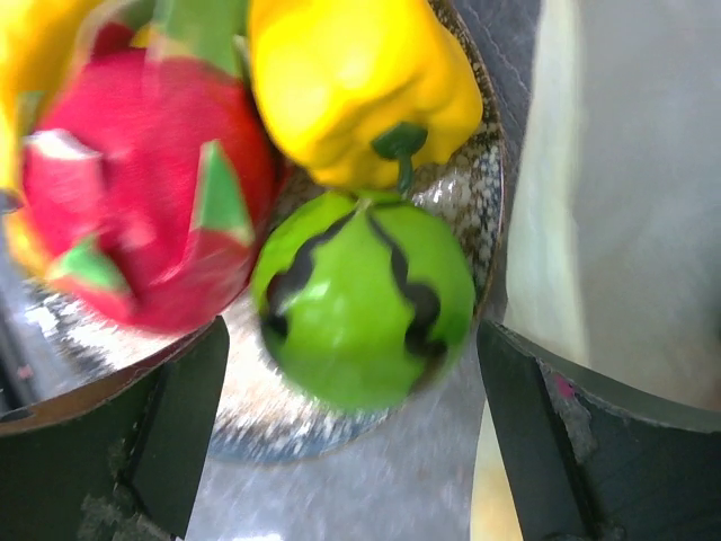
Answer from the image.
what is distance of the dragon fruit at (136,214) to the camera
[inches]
The distance from the camera to the dragon fruit at (136,214) is 5.4in.
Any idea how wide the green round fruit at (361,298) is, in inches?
From the image, the width of the green round fruit at (361,298) is estimated at 3.0in.
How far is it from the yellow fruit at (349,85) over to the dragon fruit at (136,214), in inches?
The distance separating the yellow fruit at (349,85) and the dragon fruit at (136,214) is roughly 3.1in.
